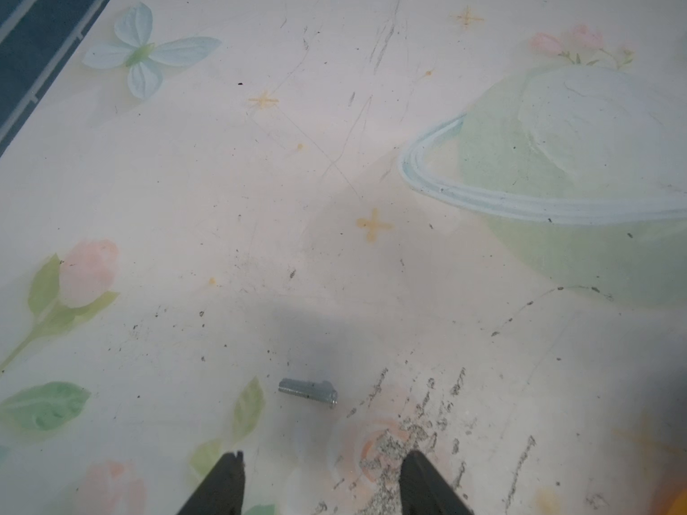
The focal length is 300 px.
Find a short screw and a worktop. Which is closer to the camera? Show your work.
Short screw: at (308, 392), depth ≈ 17.1 cm
Worktop: at (318, 183), depth ≈ 21.6 cm
Comparison: 17.1 < 21.6
Closer to the camera: short screw
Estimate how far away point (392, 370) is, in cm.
17.4
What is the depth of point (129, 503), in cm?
15.4
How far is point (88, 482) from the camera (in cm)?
15.8
